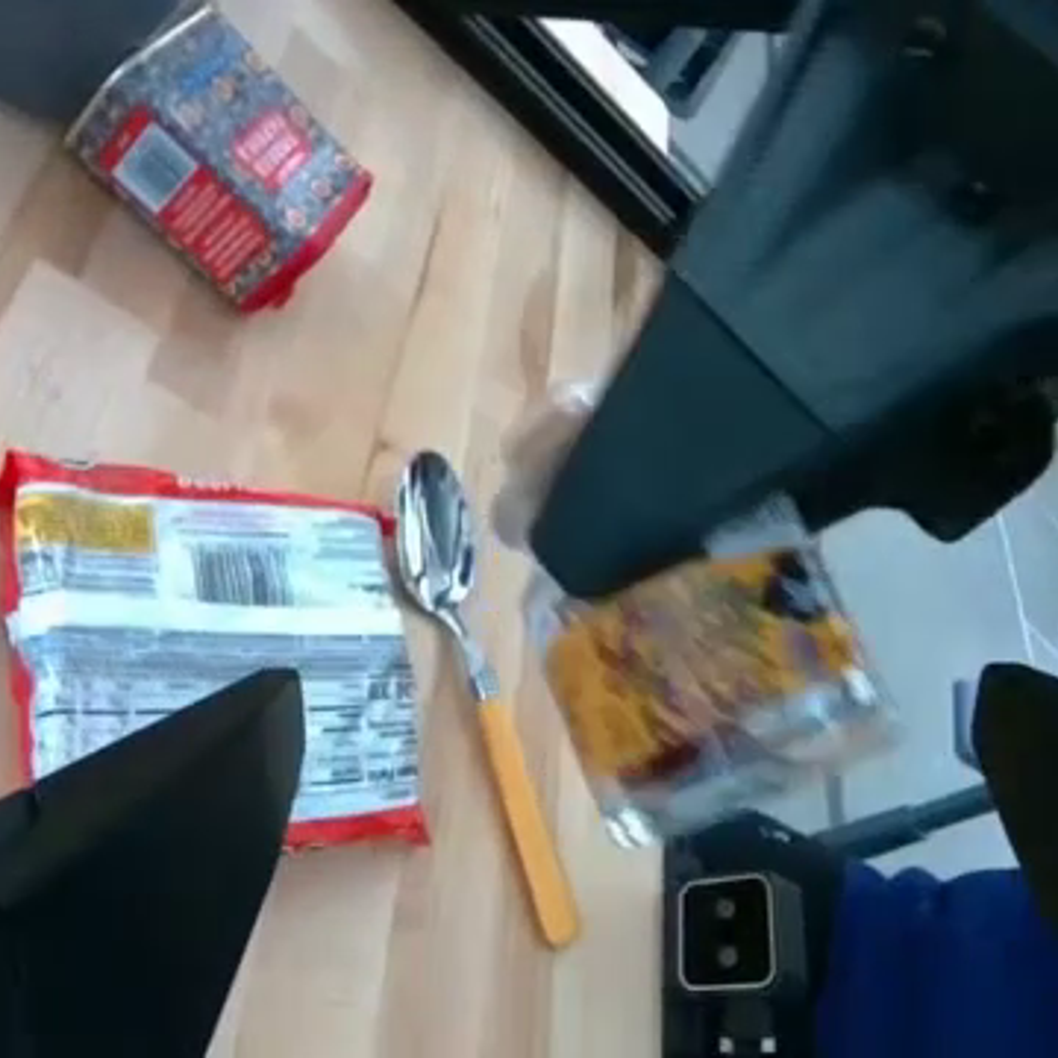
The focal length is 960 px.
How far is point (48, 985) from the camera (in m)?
0.064
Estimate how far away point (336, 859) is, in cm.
30.1
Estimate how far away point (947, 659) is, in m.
3.124
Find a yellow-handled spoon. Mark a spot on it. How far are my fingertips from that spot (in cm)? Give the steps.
Where the fingertips would meet: at (643, 703), depth ≈ 11.0 cm
Yellow-handled spoon: at (433, 498), depth ≈ 37.0 cm
Ahead = object depth - fingertip depth = 37.0 - 11.0 = 26.0 cm
Right of the fingertips ≈ -5.7 cm
Down from the fingertips ≈ -3.4 cm
Total distance = √(ahead² + right² + down²) = √(26.0² + (-5.7)² + (-3.4)²) = 26.8 cm
